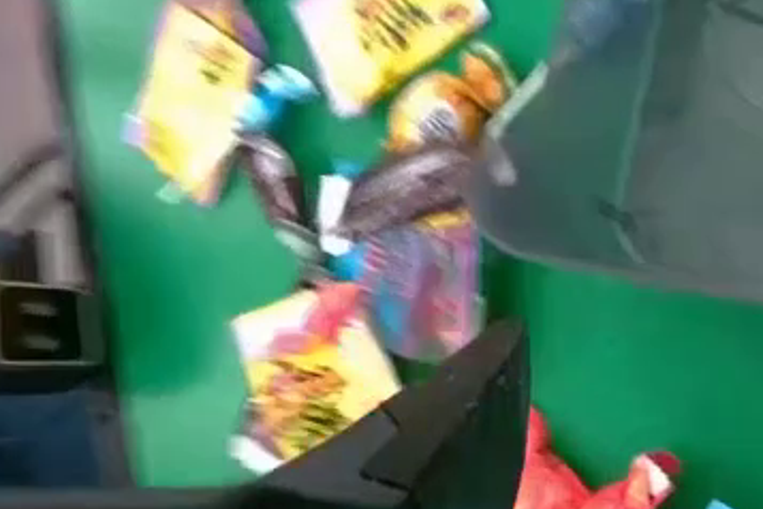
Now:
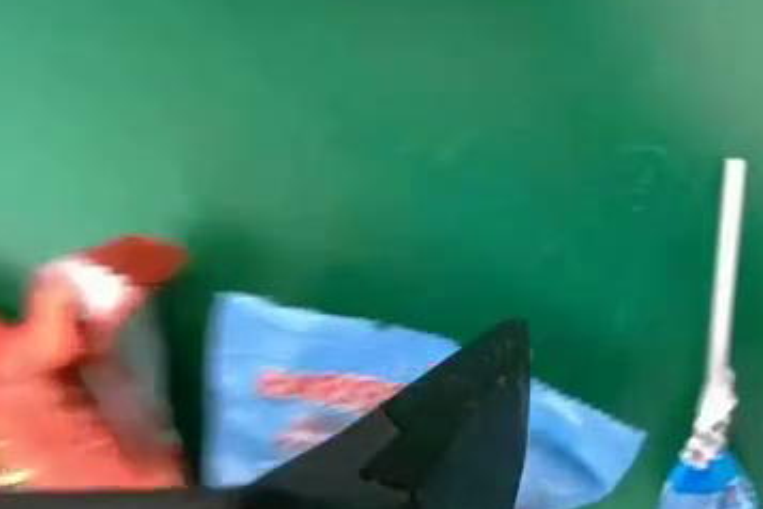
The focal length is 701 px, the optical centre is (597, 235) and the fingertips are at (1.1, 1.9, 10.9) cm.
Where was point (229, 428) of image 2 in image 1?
out of view
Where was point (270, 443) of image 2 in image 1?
out of view
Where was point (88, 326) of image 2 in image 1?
[652, 496]
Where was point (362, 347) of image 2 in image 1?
out of view
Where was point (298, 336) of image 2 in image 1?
out of view
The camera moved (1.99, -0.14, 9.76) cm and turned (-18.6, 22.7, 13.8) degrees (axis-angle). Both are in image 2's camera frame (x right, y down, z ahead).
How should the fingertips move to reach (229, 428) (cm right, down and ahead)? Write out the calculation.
Match in image 1: out of view, so can't triangulate
Depth ≈ 11.6 cm
Right of the camera = (x - centre x) * depth / focal length = (229 - 597) * 11.6 / 701 = -6.1 cm
Down from the camera = (y - centre y) * depth / focal length = (428 - 235) * 11.6 / 701 = 3.2 cm
Offset = (right, down, depth) - fingertips = (-6.1, 3.2, 11.6) - (1.1, 1.9, 10.9) = (-7.2, 1.3, 0.7) cm
If I closed now, would that point be between the fingertips? no
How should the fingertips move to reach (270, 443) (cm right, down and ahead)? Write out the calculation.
Match in image 1: out of view, so can't triangulate
Depth ≈ 11.8 cm
Right of the camera = (x - centre x) * depth / focal length = (270 - 597) * 11.8 / 701 = -5.5 cm
Down from the camera = (y - centre y) * depth / focal length = (443 - 235) * 11.8 / 701 = 3.5 cm
Offset = (right, down, depth) - fingertips = (-5.5, 3.5, 11.8) - (1.1, 1.9, 10.9) = (-6.6, 1.6, 0.9) cm
If I closed now, would that point be between the fingertips? no
